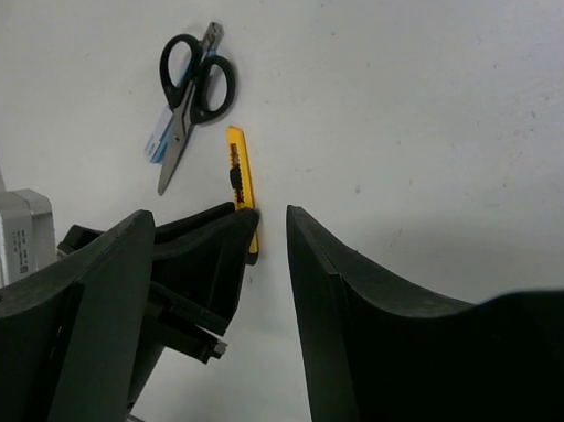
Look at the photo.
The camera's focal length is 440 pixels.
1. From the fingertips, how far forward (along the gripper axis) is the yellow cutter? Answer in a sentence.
Ignoring sideways offset, the yellow cutter is ahead of the fingertips along the gripper's axis by 0.110 meters.
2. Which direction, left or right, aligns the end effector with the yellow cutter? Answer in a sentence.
With respect to the fingers, the yellow cutter is located on the right.
